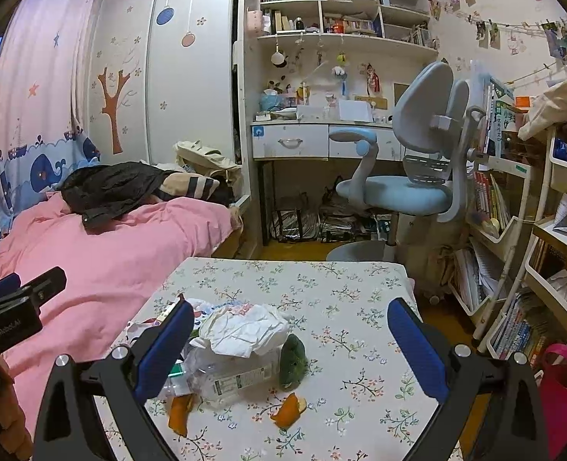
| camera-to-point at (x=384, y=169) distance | 148 cm |
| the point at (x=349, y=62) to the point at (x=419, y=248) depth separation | 43 cm |
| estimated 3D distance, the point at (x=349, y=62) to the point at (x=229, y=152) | 112 cm |
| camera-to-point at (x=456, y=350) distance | 6 cm |
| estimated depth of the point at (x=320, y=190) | 178 cm |
